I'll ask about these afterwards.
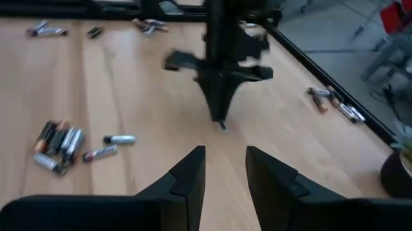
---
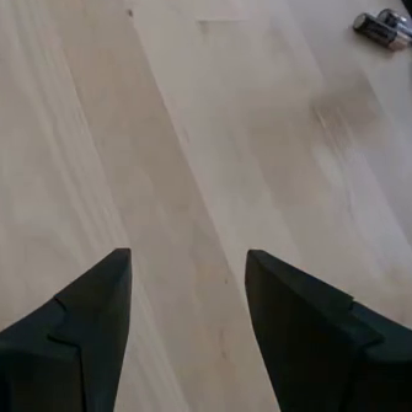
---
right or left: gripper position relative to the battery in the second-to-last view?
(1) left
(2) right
(2)
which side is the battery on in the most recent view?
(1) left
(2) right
(2)
